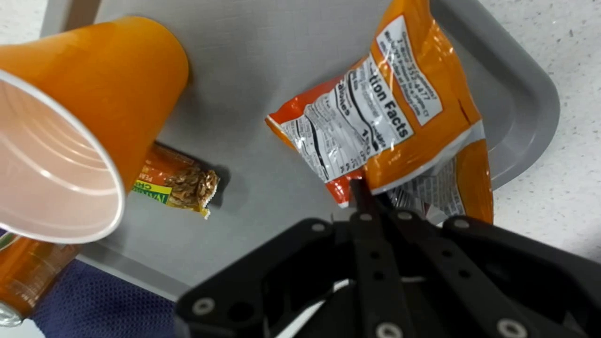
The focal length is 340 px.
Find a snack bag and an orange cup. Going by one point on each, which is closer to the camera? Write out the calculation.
Snack bag: at (174, 181), depth ~ 25.9 cm
Orange cup: at (92, 80), depth ~ 13.5 cm
Comparison: 13.5 < 25.9
Closer: orange cup
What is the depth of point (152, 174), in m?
0.254
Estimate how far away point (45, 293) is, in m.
0.276
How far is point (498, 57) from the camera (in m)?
0.201
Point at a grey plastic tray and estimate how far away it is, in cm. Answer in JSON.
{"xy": [268, 46], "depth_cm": 21.6}
